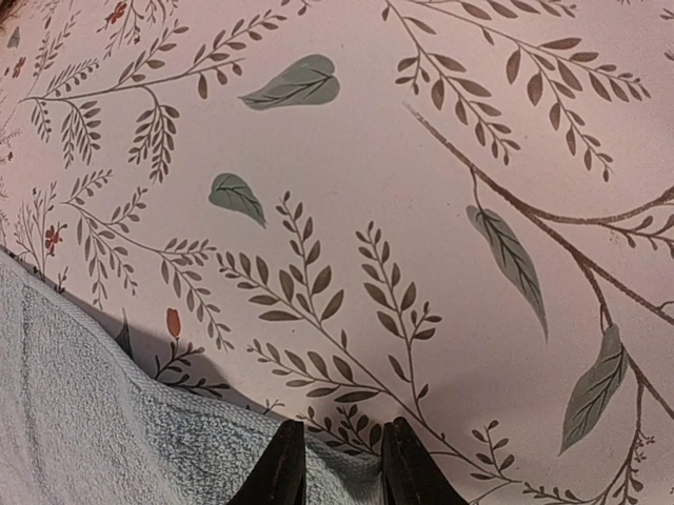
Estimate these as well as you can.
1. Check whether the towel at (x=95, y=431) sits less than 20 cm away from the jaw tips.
Yes
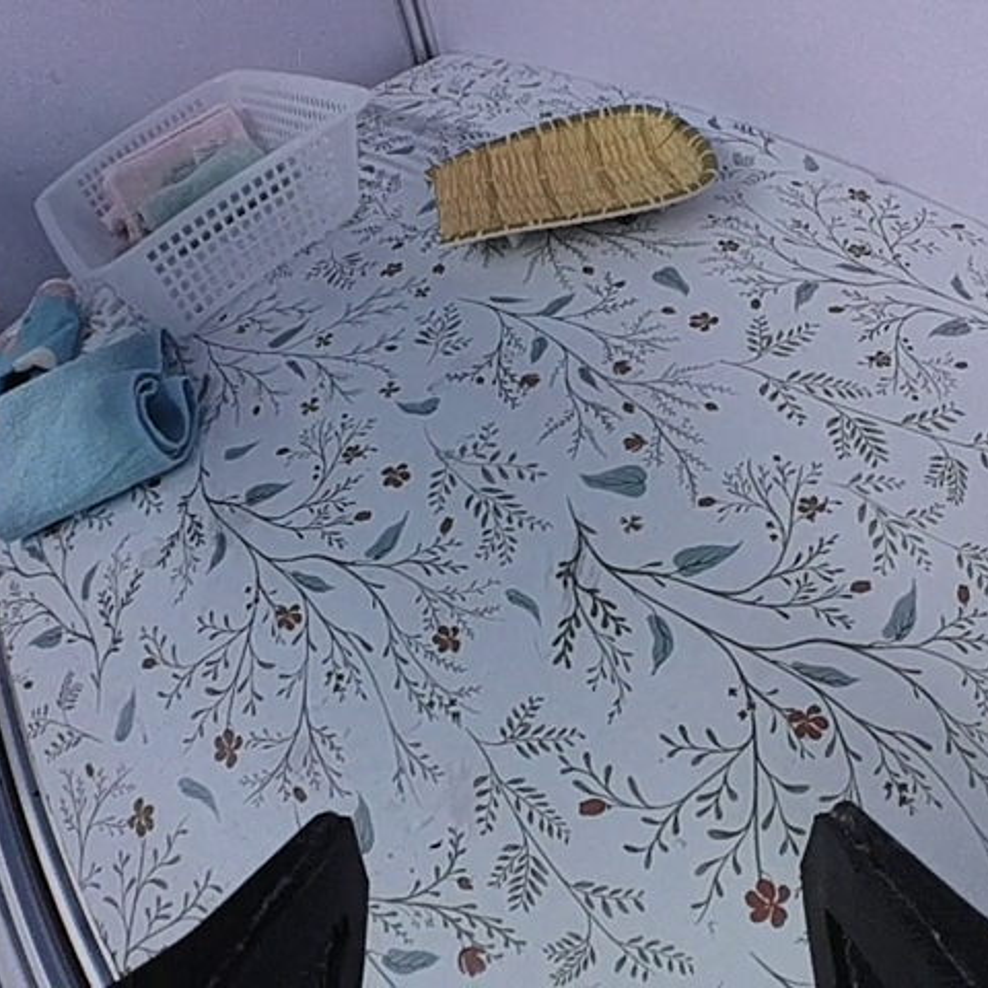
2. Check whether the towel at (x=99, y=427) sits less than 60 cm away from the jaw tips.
Yes
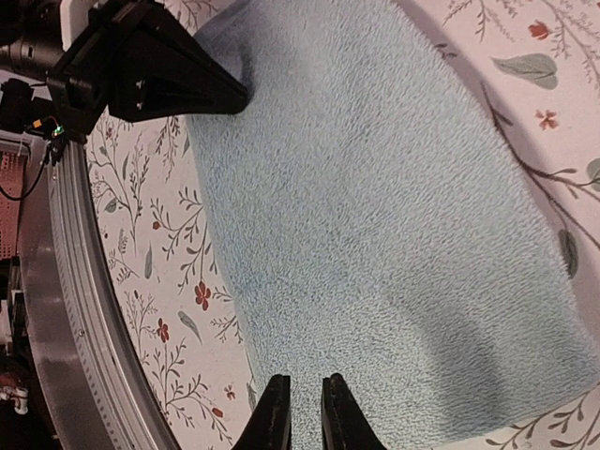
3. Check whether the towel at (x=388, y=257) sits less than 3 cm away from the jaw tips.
No
